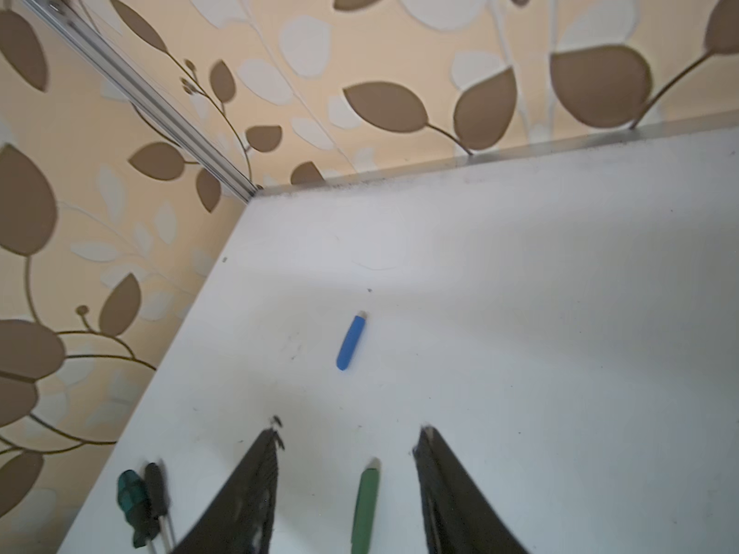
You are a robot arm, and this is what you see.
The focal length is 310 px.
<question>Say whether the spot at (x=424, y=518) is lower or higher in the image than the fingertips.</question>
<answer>lower</answer>
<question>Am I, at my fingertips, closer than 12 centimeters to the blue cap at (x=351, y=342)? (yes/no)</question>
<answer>no</answer>
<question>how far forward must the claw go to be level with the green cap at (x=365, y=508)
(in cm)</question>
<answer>8.5 centimeters</answer>
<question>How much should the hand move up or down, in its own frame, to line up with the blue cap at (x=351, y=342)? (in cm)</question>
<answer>down by 13.7 centimeters</answer>
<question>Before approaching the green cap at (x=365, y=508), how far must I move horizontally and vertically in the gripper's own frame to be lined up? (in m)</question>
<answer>right by 0.016 meters, down by 0.196 meters</answer>
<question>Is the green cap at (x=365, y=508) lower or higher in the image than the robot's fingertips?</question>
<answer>lower</answer>
